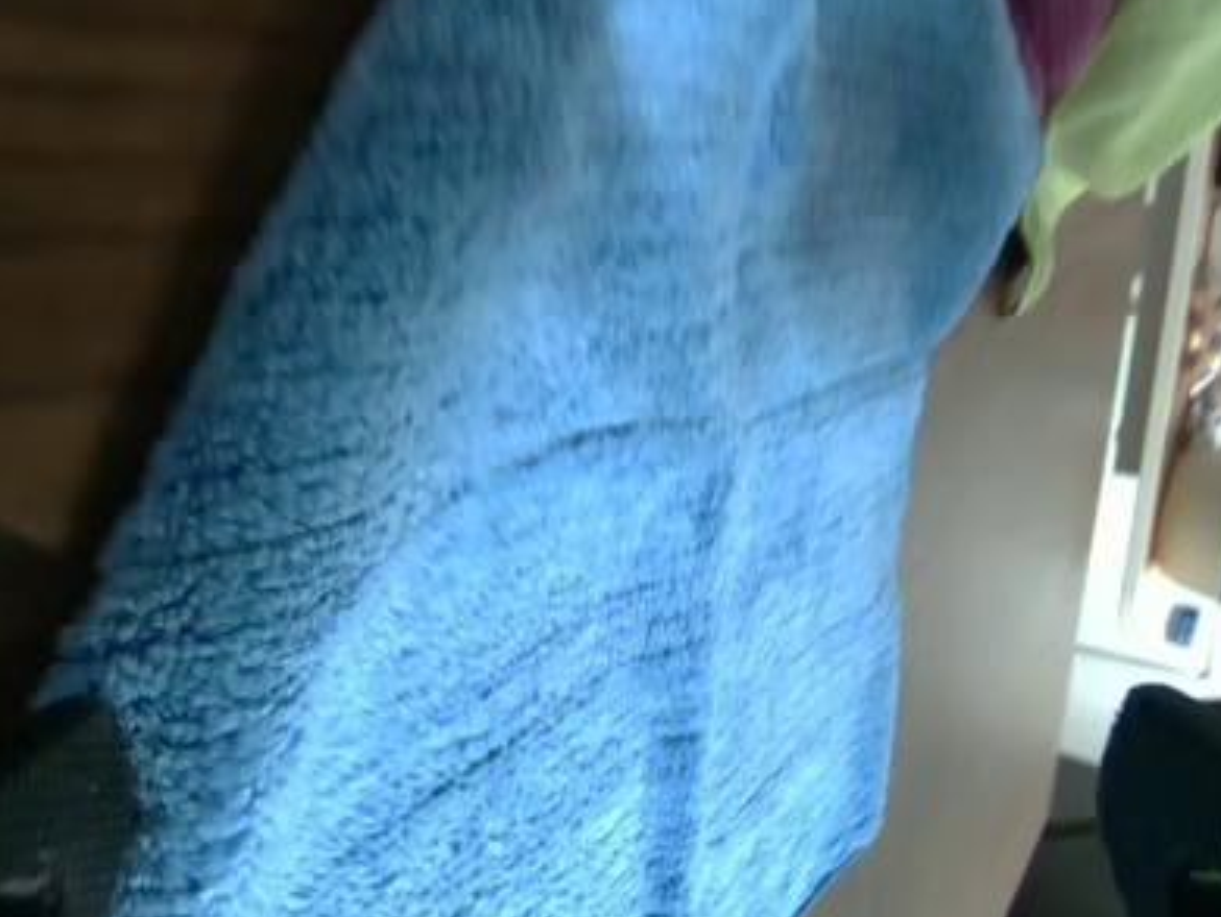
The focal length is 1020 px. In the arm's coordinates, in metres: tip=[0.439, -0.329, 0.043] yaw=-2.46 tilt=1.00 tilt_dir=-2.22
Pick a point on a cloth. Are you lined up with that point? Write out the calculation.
Cloth: pixel (590, 445)
Going straight down, the gripper lands at: (294, 622)
Error right in the image ≈ 0.063 m
Error up in the image ≈ 0.004 m
Image right, in the arm's axes = (cos(yaw), sin(yaw)) = (cos(-2.46), sin(-2.46)) = (-0.777, -0.630)
Image up, in the arm's axes = (-sin(yaw), cos(yaw)) = (0.630, -0.777)
Move = error right × image right + error up × image up = 0.063 × (-0.777, -0.630) + 0.004 × (0.630, -0.777) = (-0.046, -0.043) m
Target = tip + move = (0.439, -0.329) + (-0.046, -0.043) = (0.393, -0.372) m
Length of the move = √((-0.046)² + (-0.043)²) = 0.063 m
Lined up (within 0.02 m)? 0.063 ≥ 0.02, so no
